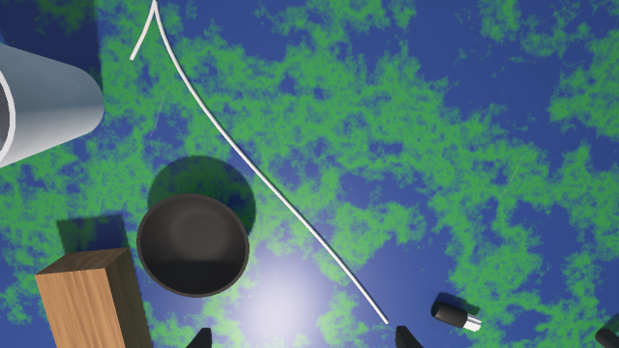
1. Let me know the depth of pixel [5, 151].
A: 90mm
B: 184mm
B
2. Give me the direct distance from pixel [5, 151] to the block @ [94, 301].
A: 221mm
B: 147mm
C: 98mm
B
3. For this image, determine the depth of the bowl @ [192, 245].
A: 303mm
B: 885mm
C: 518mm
A
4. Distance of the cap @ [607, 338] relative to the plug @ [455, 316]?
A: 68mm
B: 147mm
B
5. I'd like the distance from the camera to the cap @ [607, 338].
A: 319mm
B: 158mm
A
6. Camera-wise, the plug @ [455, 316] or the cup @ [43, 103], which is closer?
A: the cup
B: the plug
A
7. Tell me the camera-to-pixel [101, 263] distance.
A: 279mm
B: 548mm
A
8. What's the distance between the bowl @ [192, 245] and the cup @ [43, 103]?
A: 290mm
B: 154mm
B
